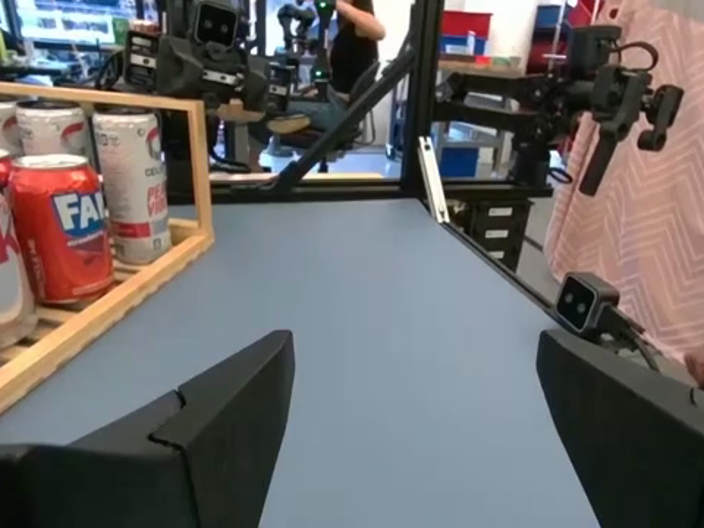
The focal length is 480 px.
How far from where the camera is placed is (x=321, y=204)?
2.410 feet

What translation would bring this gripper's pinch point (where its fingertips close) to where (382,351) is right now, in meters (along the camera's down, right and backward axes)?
(0.052, 0.010, -0.284)

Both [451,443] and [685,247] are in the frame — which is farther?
[685,247]

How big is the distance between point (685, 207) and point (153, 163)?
7.437 feet

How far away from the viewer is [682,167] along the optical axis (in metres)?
2.02

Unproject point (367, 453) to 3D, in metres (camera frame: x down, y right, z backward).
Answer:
(0.118, 0.010, -0.293)

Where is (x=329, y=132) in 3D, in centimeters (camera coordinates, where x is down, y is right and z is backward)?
(-20.4, -3.5, -74.3)

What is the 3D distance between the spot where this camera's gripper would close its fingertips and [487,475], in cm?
21.3

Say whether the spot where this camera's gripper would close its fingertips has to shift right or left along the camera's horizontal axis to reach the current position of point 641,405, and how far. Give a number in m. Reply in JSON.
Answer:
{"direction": "right", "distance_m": 0.029}

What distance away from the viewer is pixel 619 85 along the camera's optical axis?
60.8 cm

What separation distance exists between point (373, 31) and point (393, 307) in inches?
86.37

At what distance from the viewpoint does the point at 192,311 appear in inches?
17.04

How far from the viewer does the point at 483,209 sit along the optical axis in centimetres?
85.4

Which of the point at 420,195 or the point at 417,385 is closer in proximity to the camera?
the point at 417,385

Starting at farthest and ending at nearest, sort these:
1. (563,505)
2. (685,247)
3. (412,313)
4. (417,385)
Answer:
1. (685,247)
2. (412,313)
3. (417,385)
4. (563,505)

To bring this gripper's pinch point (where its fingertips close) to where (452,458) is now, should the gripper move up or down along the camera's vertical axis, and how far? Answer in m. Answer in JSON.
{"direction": "down", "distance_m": 0.101}

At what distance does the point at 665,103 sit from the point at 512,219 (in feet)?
1.08

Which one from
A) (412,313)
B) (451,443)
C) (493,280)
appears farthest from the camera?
(493,280)

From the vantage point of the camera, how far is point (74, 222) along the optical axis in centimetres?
39.2

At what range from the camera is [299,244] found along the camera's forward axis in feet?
1.93

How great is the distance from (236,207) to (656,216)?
2.15 metres

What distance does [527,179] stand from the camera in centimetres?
87.6

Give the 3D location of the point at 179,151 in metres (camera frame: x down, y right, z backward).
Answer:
(-0.158, -0.242, -0.679)

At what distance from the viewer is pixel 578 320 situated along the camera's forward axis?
41.9 cm

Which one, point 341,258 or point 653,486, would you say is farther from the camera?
point 341,258

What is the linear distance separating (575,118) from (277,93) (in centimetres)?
48.1

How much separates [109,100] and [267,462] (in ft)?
1.57
